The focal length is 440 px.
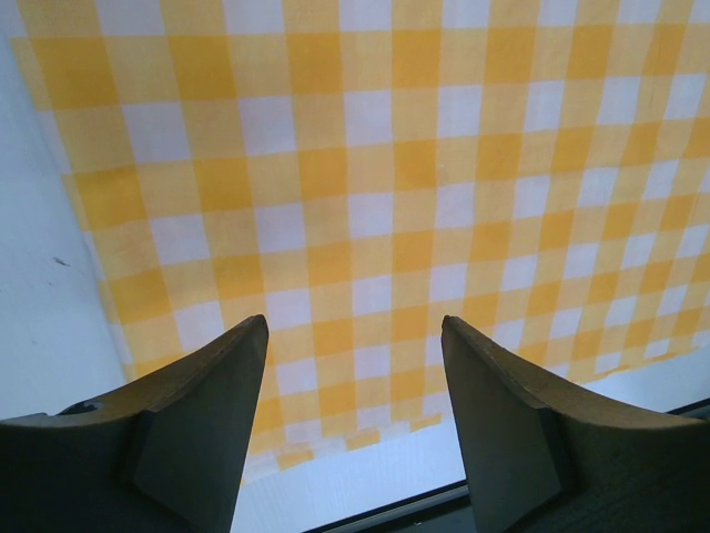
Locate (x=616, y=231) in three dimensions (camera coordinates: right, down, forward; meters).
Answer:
(0.176, -0.029, 0.294)

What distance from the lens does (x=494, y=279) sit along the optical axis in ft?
0.931

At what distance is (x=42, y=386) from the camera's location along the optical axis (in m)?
0.239

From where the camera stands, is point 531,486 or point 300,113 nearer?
point 531,486

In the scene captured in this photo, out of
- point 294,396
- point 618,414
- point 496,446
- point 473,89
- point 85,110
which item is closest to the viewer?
point 618,414

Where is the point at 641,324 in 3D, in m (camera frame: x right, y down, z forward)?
(0.229, 0.041, 0.347)

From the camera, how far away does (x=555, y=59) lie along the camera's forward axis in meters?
0.228

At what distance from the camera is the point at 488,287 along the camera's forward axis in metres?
0.286

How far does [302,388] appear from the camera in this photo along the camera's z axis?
28.3 centimetres

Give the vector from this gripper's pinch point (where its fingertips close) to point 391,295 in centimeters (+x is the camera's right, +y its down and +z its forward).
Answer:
(2.2, -0.3, 11.9)

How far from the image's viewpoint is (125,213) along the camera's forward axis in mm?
206

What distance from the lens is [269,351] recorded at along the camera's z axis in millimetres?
264

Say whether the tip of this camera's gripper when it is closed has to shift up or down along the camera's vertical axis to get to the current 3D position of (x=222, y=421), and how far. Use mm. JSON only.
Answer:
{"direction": "down", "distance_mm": 17}

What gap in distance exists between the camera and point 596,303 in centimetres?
32.1

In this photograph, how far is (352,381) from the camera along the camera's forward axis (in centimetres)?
29.2

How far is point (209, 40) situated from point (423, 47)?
99 millimetres

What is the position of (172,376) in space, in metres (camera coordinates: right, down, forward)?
(-0.039, 0.022, 0.091)

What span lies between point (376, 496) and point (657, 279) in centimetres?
28.2

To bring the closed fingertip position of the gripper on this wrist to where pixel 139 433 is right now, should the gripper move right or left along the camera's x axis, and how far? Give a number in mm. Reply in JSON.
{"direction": "left", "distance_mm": 31}

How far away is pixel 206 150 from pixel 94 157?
4.8cm

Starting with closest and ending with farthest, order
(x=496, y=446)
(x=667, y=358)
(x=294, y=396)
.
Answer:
(x=496, y=446) → (x=294, y=396) → (x=667, y=358)

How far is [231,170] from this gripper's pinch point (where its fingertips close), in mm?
109

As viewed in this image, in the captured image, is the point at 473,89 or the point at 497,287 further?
the point at 497,287

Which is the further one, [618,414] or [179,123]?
[179,123]

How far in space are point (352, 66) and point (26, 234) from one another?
173 mm

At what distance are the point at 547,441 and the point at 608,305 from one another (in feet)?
1.001

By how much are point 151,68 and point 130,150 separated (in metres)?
0.037
